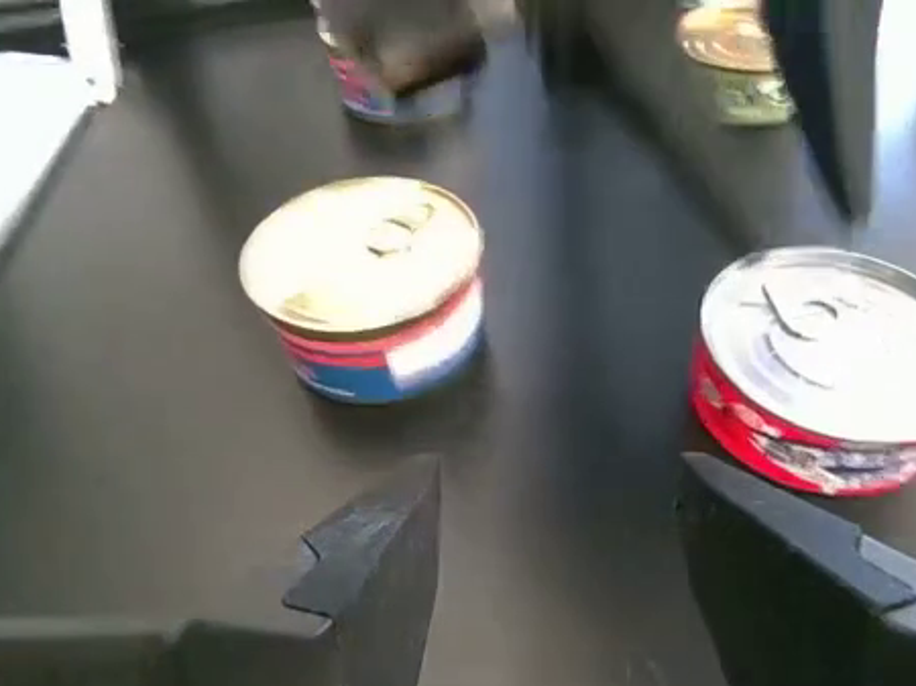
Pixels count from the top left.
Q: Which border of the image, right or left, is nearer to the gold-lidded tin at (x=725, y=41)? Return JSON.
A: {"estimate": "right"}
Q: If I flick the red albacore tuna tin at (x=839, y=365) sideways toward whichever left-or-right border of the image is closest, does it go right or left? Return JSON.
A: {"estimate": "right"}
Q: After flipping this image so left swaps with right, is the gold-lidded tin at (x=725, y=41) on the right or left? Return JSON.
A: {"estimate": "left"}
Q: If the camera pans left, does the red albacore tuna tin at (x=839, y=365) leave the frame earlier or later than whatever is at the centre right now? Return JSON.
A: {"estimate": "earlier"}
